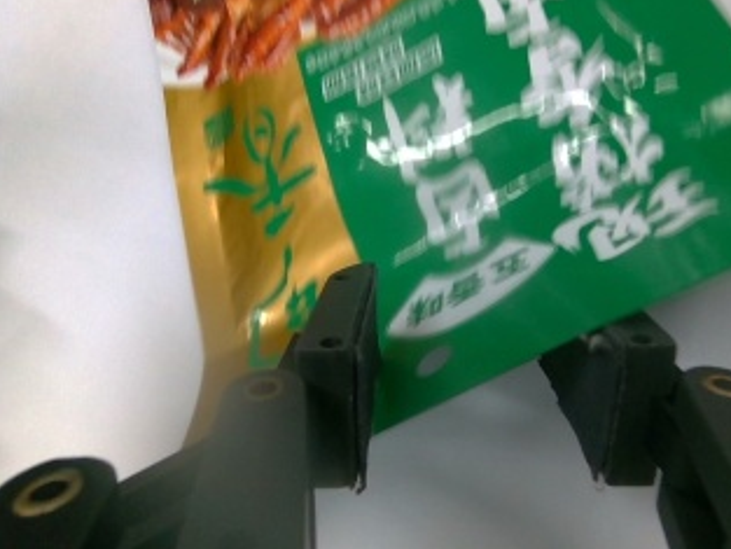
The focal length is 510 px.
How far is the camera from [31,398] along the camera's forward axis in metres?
0.197

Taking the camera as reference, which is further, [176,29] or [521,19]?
[176,29]

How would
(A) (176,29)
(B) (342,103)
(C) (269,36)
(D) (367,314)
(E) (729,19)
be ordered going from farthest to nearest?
1. (A) (176,29)
2. (C) (269,36)
3. (B) (342,103)
4. (E) (729,19)
5. (D) (367,314)

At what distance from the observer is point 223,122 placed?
18.0 cm

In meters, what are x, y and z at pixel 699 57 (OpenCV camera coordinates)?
(0.079, -0.052, 0.112)

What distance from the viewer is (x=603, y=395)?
0.241 ft

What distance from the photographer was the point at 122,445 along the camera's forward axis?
0.566ft

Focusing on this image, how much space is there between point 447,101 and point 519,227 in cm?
5.4

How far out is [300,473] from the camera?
0.183 ft

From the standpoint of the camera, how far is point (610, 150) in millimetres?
110

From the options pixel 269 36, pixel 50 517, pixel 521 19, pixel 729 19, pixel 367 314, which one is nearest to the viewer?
pixel 50 517

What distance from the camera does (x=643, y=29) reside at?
119 millimetres

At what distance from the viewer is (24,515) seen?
56 millimetres

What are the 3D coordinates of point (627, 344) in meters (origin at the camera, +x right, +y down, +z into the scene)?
(0.037, 0.010, 0.068)

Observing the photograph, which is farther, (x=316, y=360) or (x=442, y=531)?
(x=442, y=531)

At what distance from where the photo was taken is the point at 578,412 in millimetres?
83

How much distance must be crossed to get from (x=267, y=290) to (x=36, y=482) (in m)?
0.099

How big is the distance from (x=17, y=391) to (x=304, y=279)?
0.427 ft

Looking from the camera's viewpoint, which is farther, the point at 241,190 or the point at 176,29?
the point at 176,29

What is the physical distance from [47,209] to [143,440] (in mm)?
109

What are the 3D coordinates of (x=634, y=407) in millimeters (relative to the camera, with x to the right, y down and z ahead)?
(39, 19, 69)

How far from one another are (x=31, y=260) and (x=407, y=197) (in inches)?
6.41

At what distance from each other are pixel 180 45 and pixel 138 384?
0.411 feet
